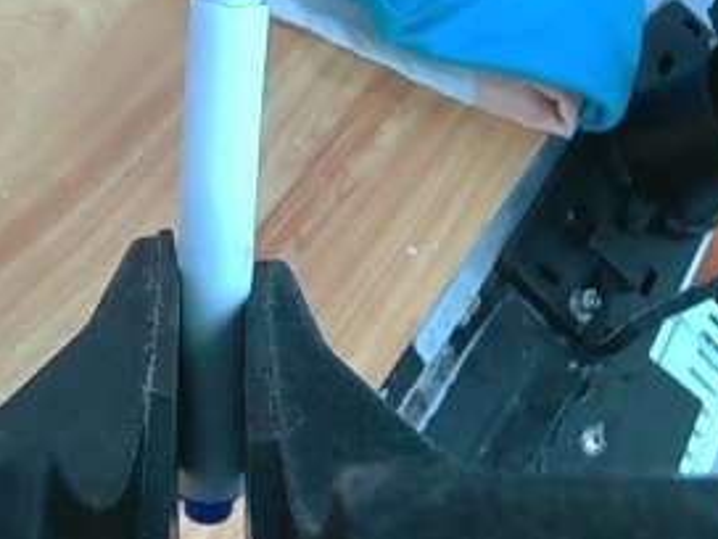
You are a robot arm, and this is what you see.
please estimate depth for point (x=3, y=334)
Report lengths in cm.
30.6 centimeters

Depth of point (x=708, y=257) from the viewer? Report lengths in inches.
18.5 inches

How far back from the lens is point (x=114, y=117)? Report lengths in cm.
34.7 centimeters

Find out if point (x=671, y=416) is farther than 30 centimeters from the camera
Yep

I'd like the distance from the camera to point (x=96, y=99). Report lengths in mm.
345 millimeters

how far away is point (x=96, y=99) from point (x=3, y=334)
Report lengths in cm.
8.9 centimeters

